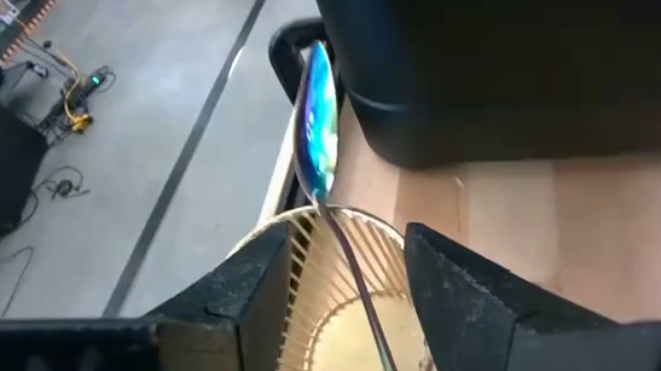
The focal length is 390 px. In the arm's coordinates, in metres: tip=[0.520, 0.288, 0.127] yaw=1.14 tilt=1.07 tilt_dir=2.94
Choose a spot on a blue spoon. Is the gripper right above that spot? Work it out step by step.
Blue spoon: pixel (318, 120)
Where the gripper would land: (424, 345)
Offset right in the picture ~ -0.006 m
Offset up in the picture ~ 0.044 m
Picture right, in the arm's axes = (cos(yaw), sin(yaw)) = (cos(1.14), sin(1.14)) = (0.418, 0.909)
Picture up, in the arm's axes = (-sin(yaw), cos(yaw)) = (-0.909, 0.418)
Move = offset right * picture right + offset up * picture up = -0.006 * (0.418, 0.909) + 0.044 * (-0.909, 0.418) = (-0.043, 0.013) m
Goal = tip + move = (0.520, 0.288) + (-0.043, 0.013) = (0.477, 0.301) m
Length of the move = sqrt((-0.043)**2 + 0.013**2) = 0.045 m
Lined up (within 0.02 m)? 0.045 >= 0.02, so no
